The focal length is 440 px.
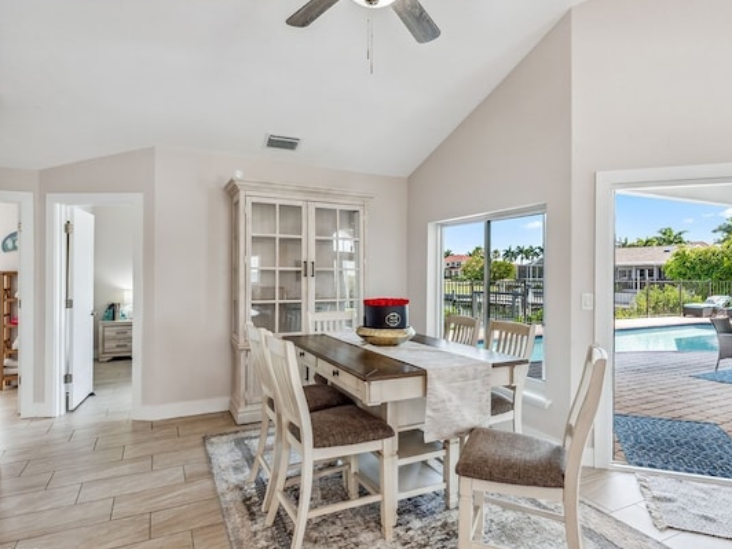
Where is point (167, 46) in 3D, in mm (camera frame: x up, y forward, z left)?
(1459, 2840, 1266)

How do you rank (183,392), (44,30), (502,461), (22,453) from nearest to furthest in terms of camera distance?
(502,461) < (44,30) < (22,453) < (183,392)

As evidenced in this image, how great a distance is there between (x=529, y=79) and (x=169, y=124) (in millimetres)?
2842

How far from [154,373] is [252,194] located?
1770 millimetres

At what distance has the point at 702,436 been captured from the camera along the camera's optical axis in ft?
10.9

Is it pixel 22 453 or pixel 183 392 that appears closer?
pixel 22 453

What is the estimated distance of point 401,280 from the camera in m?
4.85

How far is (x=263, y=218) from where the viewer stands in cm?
388

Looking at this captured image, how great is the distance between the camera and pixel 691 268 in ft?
16.5

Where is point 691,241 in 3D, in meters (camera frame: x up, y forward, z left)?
(0.38, 4.89, -3.78)

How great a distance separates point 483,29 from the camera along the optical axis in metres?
2.93

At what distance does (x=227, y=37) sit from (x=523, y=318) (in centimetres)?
301

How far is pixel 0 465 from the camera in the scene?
298 centimetres

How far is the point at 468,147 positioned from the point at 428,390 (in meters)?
2.58

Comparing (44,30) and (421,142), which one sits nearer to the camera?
(44,30)

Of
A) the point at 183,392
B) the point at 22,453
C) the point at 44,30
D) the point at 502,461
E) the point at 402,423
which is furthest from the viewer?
the point at 183,392

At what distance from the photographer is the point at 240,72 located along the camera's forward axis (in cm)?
316

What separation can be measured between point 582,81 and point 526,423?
8.04 ft

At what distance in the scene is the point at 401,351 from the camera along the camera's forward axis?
8.05 feet

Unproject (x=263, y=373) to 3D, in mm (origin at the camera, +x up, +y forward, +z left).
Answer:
(-559, 2482, 574)

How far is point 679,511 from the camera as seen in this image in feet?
7.45

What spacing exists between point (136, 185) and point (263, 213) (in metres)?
1.12

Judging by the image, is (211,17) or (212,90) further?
(212,90)
